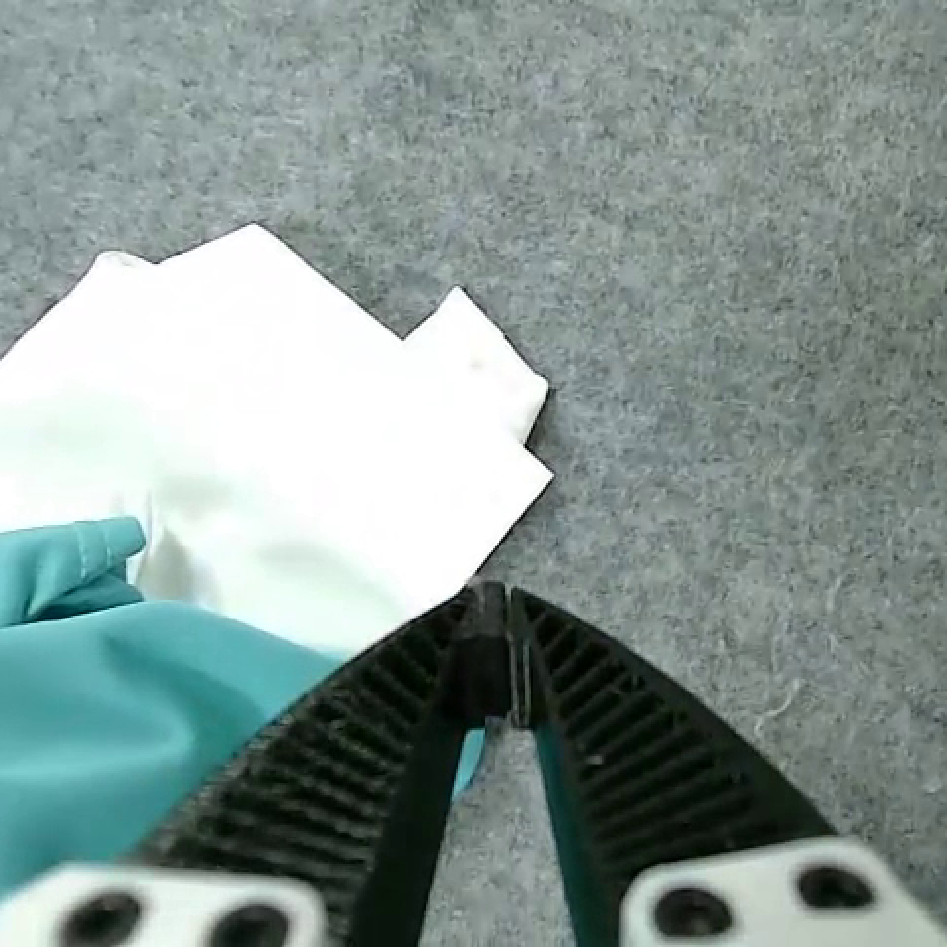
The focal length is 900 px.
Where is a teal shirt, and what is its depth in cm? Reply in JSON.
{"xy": [52, 721], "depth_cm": 17.2}
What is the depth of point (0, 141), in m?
0.247
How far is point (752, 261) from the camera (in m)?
0.245
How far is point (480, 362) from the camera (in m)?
0.240
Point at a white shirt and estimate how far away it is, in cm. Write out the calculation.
Location: (271, 454)
Edges: (0, 359), (530, 503)
Size in the image = sqrt((530 - 0)^2 + (503 - 359)^2) = 549 px
Real size ≈ 14.1 cm
Distance = focal length * real size / size in the image = 900 * 14.1 / 549 = 23.1 cm
